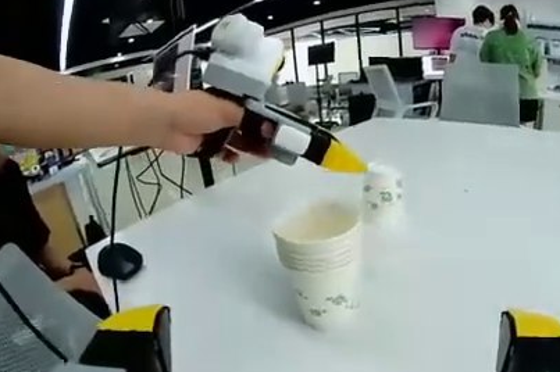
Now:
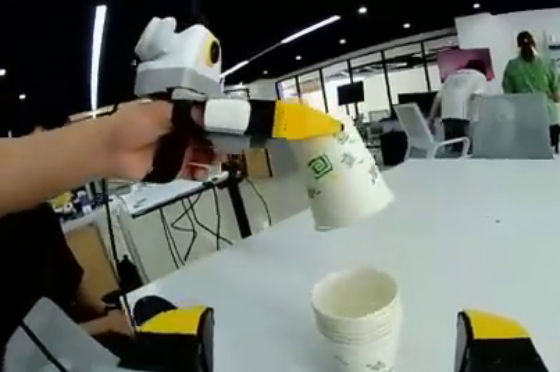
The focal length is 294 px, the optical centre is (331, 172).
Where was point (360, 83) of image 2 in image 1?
[331, 45]
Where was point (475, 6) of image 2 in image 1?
out of view
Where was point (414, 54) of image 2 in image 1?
[389, 20]
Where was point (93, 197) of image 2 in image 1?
[60, 158]
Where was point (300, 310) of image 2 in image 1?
[261, 252]
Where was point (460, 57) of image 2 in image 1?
[436, 26]
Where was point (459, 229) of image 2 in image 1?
[423, 182]
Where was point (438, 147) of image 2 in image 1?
[406, 110]
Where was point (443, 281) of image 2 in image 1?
[406, 227]
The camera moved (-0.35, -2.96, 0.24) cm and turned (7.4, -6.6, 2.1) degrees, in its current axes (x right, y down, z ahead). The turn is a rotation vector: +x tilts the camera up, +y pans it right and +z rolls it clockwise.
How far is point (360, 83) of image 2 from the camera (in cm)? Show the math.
Same point in image 1: (331, 45)
Lens distortion: too large to triangulate
Depth by eye ≈ 450.7 cm
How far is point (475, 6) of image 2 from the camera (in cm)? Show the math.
Same point in image 1: out of view, so can't triangulate
Depth by eye ≈ 386.3 cm
